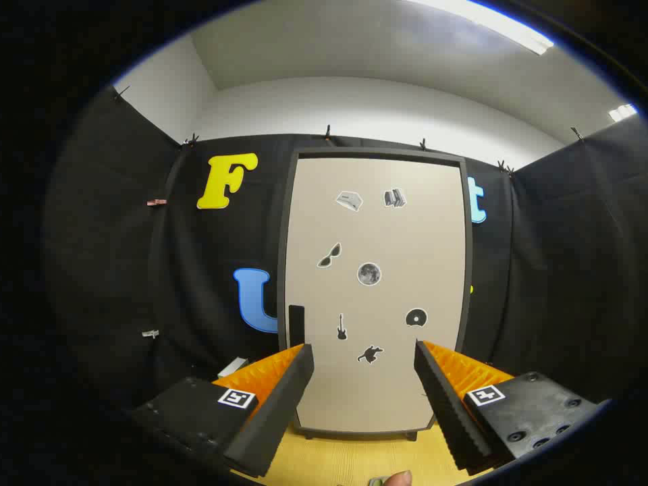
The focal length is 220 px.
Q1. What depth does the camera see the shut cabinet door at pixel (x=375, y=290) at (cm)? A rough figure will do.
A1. 36 centimetres.

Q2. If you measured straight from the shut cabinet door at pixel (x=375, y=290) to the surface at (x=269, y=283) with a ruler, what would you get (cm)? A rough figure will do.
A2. 60 centimetres.

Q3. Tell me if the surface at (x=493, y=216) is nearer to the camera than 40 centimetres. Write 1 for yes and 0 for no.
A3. 0

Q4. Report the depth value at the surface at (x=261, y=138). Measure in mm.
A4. 951 millimetres.

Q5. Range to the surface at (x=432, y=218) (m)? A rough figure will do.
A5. 0.36 metres.

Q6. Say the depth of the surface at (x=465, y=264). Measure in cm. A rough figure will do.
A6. 34 centimetres.

